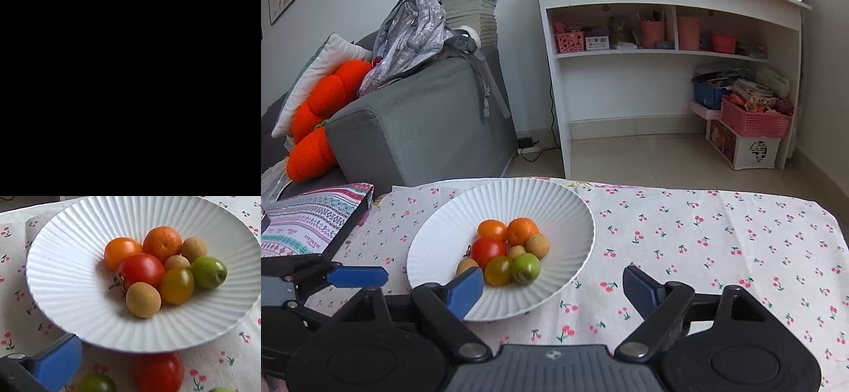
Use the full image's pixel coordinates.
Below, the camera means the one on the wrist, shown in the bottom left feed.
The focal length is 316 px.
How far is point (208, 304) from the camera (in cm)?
25.4
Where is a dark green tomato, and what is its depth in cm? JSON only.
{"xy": [96, 391], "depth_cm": 19.8}
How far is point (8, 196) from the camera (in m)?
1.00
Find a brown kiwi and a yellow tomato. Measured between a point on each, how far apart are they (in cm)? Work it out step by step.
Brown kiwi: pixel (143, 299), depth ≈ 23.8 cm
Yellow tomato: pixel (177, 285), depth ≈ 25.4 cm
Gap in the image plane ≈ 2.7 cm
Depth gap = 25.4 - 23.8 = 1.6 cm
Total distance = sqrt(gap in the image plane^2 + depth gap^2) = sqrt(2.7^2 + 1.6^2) = 3.1 cm
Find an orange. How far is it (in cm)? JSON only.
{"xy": [162, 244], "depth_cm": 28.8}
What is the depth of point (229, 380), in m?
0.23
